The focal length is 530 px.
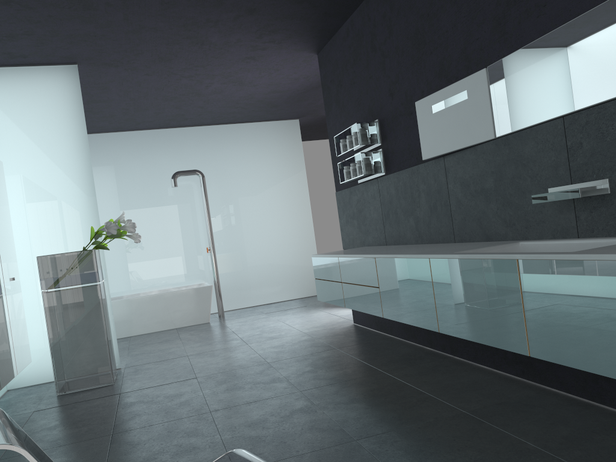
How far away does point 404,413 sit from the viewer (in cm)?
375

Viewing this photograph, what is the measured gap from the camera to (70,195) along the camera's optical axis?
6.46m

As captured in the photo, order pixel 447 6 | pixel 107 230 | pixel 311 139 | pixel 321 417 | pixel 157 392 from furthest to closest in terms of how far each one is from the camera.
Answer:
pixel 311 139
pixel 107 230
pixel 157 392
pixel 447 6
pixel 321 417

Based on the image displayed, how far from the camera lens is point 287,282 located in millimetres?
11179

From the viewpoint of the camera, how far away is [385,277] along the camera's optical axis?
4506 mm

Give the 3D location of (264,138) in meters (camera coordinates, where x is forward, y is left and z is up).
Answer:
(11.11, 0.91, 2.18)

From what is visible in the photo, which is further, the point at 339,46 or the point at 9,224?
the point at 339,46

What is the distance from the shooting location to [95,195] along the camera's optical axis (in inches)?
258

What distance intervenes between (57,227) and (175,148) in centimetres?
451

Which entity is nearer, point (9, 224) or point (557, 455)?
point (557, 455)

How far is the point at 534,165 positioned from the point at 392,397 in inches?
79.0

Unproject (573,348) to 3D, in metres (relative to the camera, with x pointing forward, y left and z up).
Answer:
(2.57, -1.28, -0.51)

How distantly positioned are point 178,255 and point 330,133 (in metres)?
4.65

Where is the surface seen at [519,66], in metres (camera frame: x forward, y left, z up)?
(3.65, -1.45, 1.21)

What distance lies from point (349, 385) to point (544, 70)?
2863 mm

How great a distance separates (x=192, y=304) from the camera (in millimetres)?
9451

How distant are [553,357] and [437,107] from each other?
8.38 feet

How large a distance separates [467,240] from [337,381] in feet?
5.54

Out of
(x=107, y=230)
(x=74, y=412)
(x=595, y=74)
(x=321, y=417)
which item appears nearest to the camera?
(x=595, y=74)

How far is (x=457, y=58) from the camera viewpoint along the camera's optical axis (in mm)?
4367

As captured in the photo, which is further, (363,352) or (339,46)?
(339,46)

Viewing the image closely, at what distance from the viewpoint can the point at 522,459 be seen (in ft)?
9.33

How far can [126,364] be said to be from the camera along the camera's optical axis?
22.3 feet
